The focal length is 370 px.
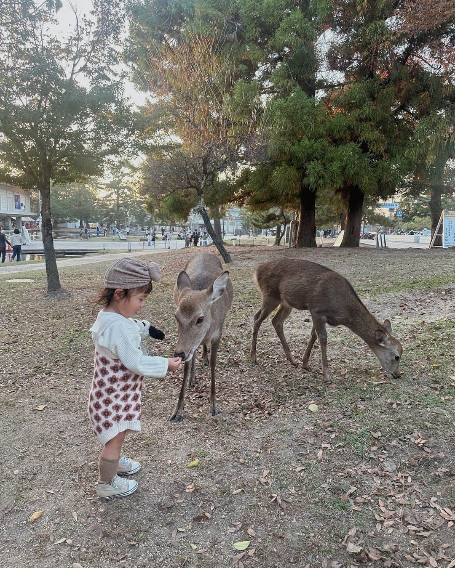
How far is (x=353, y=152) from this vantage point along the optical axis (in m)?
15.0

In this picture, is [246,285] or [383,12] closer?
[246,285]

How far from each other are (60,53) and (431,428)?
10.8 m

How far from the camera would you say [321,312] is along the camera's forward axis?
473cm

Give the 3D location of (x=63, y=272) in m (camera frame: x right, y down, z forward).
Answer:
(-6.85, -0.50, 15.38)

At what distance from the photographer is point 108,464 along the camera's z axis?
8.91 ft

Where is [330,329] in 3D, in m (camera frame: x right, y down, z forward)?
(1.80, 0.80, 6.44)

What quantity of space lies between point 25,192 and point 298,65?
39.6 metres

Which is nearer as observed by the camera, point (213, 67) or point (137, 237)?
point (213, 67)

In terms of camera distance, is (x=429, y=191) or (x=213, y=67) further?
(x=429, y=191)

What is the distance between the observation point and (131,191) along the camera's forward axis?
6225 centimetres

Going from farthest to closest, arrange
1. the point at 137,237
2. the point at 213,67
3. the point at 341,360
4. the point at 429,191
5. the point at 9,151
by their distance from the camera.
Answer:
1. the point at 137,237
2. the point at 429,191
3. the point at 213,67
4. the point at 9,151
5. the point at 341,360

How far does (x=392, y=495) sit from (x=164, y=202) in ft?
56.2

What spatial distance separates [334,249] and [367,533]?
1582 centimetres

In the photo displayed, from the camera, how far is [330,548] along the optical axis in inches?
94.6

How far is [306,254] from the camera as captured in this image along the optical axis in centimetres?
1600

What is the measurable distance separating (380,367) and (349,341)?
3.41ft

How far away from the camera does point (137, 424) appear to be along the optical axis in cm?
268

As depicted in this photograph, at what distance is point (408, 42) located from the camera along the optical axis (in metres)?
15.8

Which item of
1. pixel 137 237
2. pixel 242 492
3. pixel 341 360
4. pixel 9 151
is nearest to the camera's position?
pixel 242 492

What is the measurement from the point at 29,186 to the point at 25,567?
33.8 ft

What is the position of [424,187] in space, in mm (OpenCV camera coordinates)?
(12780, -6246, 23844)

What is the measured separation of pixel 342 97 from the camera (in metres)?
15.8
